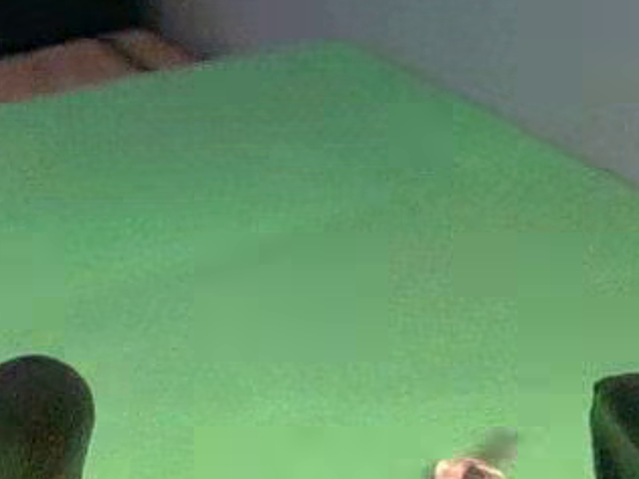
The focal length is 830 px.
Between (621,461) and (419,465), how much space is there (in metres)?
0.261

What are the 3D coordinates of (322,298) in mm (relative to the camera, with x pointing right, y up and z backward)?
(2, -32, -441)

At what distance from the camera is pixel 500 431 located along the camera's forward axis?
363 mm

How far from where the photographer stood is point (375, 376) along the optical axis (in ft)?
1.279

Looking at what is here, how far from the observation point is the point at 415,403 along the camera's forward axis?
376 millimetres

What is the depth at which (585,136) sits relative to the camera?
57.4 cm

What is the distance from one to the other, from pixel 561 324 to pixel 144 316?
0.216 meters

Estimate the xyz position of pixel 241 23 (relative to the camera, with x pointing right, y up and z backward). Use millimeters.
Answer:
(-83, 225, -891)

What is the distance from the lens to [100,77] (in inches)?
35.85

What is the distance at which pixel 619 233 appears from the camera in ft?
1.657

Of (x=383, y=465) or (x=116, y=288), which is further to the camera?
(x=116, y=288)

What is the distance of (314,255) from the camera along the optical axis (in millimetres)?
473

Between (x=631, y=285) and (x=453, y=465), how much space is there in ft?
0.587

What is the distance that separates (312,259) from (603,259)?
0.547 ft

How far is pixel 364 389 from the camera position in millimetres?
383

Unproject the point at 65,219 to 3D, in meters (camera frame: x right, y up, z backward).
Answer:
(-0.155, 0.012, -0.499)

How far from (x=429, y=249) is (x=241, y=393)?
0.160 m

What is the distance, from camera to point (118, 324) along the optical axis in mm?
416

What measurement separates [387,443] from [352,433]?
16mm
